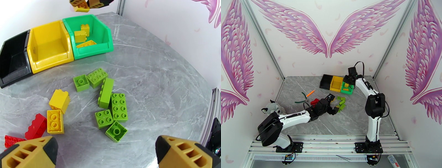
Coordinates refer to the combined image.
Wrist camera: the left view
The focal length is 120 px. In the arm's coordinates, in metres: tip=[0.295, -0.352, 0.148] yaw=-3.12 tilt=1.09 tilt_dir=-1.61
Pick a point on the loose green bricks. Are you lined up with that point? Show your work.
Loose green bricks: at (119, 106)
Where the gripper would land if it went straight down: (99, 151)
Offset right in the picture ~ 0.039 m
Offset up in the picture ~ 0.093 m
Picture right, in the arm's axes = (cos(yaw), sin(yaw)) = (cos(-3.12), sin(-3.12)) = (-1.000, -0.022)
Picture up, in the arm's axes = (-sin(yaw), cos(yaw)) = (0.022, -1.000)
Move = offset right * picture right + offset up * picture up = 0.039 * (-1.000, -0.022) + 0.093 * (0.022, -1.000) = (-0.037, -0.094) m
Target = tip + move = (0.295, -0.352) + (-0.037, -0.094) = (0.258, -0.446) m
Length of the move = sqrt((-0.037)**2 + (-0.094)**2) = 0.101 m
Lined up (within 0.02 m)? 0.101 >= 0.02, so no
